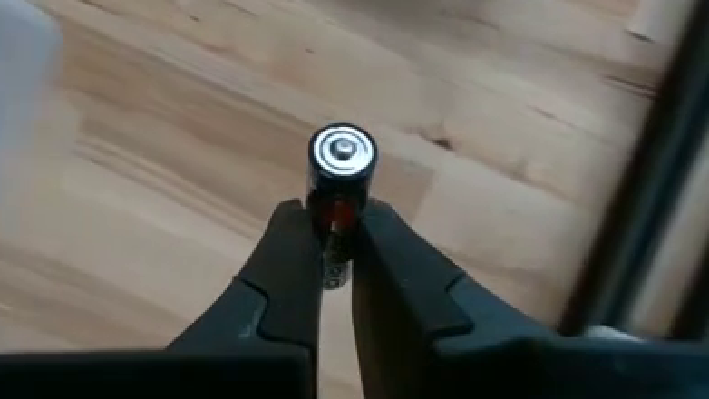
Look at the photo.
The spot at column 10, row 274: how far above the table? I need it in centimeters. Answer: about 0.0 cm
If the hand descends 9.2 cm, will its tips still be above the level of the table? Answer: yes
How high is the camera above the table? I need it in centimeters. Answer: about 28.7 cm
